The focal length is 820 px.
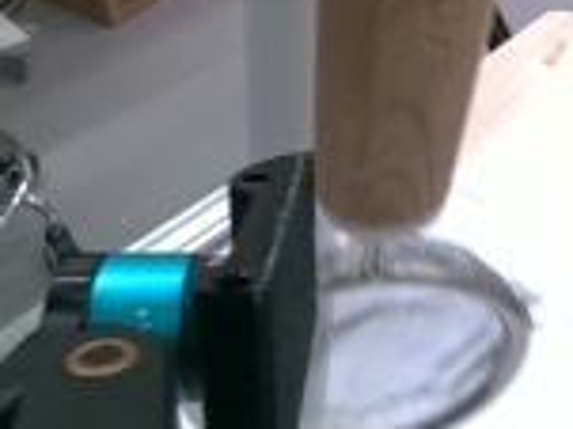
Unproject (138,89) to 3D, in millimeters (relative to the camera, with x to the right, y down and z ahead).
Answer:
(-297, -258, 1717)

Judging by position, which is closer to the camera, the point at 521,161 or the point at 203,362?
the point at 203,362

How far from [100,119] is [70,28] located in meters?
0.34

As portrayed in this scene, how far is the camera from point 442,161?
107mm

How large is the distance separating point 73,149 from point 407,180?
1.54 metres

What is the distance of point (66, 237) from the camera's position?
134.5cm

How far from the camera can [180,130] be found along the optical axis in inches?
63.96

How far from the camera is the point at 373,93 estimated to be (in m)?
0.11

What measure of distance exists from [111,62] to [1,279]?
24.08 inches

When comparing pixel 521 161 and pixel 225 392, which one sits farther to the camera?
pixel 521 161

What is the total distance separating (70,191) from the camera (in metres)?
1.50

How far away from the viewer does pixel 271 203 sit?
93mm

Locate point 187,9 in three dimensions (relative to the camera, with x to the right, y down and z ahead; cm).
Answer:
(-22.6, -48.3, 194.9)

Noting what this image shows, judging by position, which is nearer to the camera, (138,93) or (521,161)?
(521,161)

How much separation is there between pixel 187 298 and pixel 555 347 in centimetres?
42.6

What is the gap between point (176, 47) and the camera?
1834 millimetres

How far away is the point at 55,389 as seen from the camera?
2.63 inches

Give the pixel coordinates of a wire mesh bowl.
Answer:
(411, 358)
